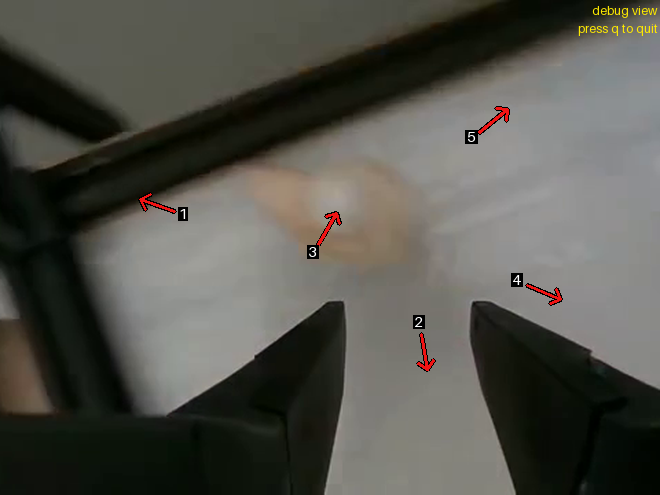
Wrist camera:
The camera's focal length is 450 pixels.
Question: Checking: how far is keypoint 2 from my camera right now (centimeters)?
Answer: Approximately 17.5cm.

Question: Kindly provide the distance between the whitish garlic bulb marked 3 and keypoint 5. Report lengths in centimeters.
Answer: Looks like 8.2cm.

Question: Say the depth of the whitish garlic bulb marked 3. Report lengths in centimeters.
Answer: I'd estimate 18.2cm.

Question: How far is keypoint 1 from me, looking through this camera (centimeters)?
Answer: Its depth is about 19.1cm.

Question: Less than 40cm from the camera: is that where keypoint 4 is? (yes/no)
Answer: yes

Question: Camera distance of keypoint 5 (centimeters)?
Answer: 17.7cm or so.

